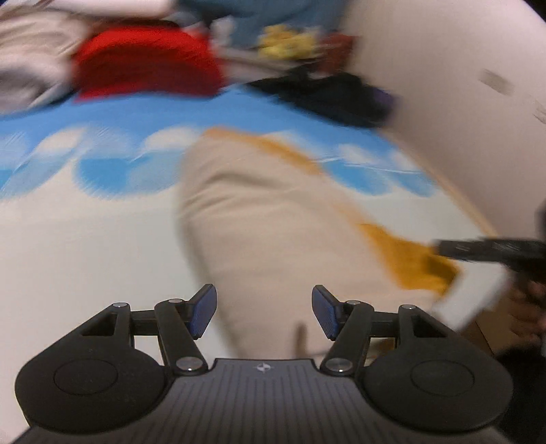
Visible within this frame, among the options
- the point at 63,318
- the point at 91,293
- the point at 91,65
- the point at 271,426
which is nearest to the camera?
the point at 271,426

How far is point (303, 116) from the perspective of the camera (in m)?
0.908

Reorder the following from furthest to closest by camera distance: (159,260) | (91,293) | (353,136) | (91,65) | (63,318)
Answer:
(353,136)
(91,65)
(159,260)
(91,293)
(63,318)

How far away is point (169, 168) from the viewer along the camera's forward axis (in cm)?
41.8

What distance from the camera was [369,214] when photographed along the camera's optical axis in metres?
0.485

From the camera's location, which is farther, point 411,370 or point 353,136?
point 353,136

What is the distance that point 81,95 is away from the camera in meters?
0.609

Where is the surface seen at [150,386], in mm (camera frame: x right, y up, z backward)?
(-28, -38, -48)

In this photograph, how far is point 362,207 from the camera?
0.498 metres

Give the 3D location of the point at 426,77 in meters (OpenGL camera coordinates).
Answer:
(1.011, 0.950, -1.150)

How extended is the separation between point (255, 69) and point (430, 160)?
1.168 m

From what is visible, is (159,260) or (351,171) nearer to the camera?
(159,260)

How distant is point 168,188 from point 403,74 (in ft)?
5.641

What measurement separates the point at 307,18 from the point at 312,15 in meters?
0.060

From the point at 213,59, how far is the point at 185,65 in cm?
10.5

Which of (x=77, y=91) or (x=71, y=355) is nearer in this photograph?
(x=71, y=355)

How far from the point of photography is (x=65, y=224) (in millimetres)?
265

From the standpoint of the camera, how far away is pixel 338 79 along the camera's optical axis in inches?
40.57

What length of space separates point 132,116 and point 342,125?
818mm

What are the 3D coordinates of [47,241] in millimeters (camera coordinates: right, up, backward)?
(-281, -16, -238)

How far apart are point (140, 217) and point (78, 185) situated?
0.479ft

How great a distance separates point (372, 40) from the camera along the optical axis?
1282 mm

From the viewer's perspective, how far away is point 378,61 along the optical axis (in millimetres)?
1399
